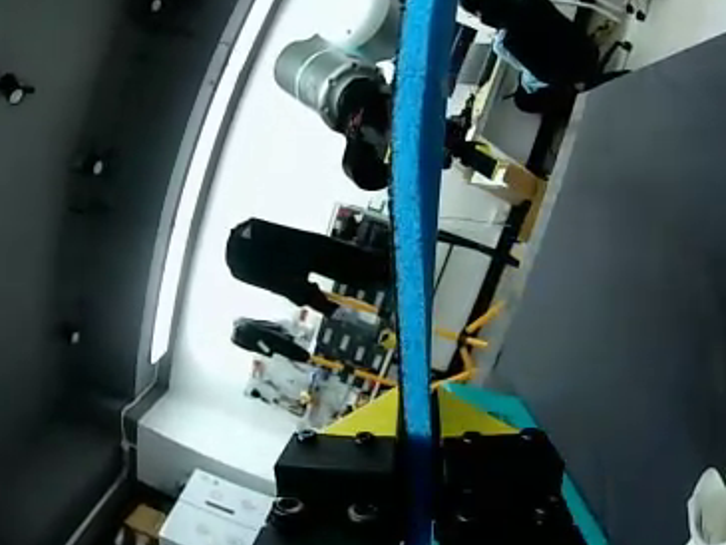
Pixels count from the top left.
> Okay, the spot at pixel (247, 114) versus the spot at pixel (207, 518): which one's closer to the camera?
The spot at pixel (207, 518).
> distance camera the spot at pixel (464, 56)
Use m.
Around 2.74 m.
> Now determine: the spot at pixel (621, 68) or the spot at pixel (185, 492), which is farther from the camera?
Probably the spot at pixel (185, 492).
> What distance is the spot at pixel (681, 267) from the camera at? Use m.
0.40 m from the camera.
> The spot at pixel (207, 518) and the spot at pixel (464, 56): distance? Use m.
I get 3.93 m.
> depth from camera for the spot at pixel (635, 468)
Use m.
That's 0.37 m.
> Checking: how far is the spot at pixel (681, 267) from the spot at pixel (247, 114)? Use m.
Around 3.28 m.
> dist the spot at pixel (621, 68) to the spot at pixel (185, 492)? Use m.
approx 4.34 m
